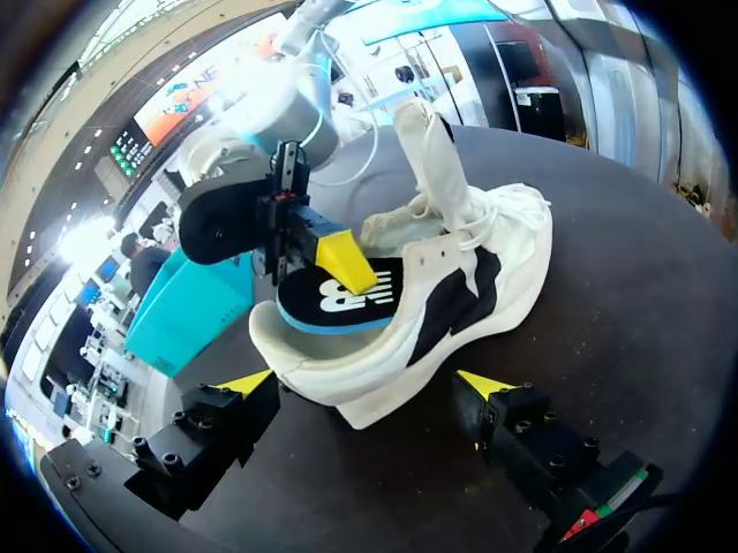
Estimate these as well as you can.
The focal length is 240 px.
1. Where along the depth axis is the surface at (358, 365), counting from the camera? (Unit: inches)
roughly 5 inches
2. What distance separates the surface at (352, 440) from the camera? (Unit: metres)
roughly 0.18 metres
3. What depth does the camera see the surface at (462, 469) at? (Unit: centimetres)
roughly 12 centimetres
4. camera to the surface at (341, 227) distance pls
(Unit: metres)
roughly 0.15 metres
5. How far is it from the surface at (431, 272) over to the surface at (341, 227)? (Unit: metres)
roughly 0.06 metres
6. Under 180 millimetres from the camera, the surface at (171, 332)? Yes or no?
no
